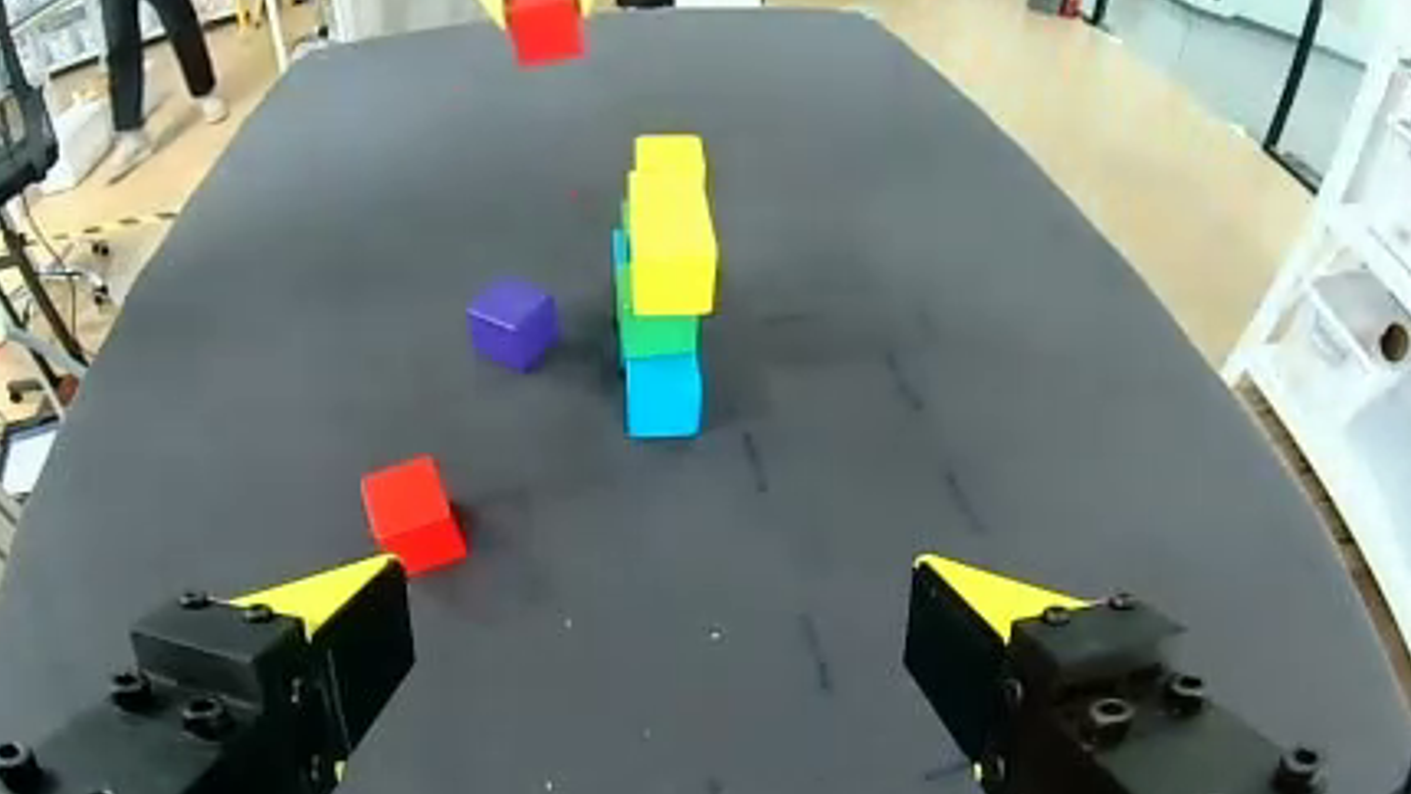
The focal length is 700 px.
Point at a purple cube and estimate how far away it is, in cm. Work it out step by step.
Pixel: (513, 316)
Endpoints: (472, 303), (551, 343)
Span in pixels = sqrt((551 - 472)**2 + (343 - 303)**2) = 89 px
Physical span ~ 4.2 cm
Distance from the camera = focal length * physical span / span in pixels = 700 * 4.2 / 89 = 33.0 cm
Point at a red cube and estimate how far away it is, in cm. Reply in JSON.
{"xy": [405, 497], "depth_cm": 23.5}
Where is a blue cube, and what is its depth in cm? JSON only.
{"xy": [667, 395], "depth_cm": 28.7}
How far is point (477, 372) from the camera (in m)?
0.324
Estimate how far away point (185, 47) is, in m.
1.990
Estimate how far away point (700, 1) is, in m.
2.334
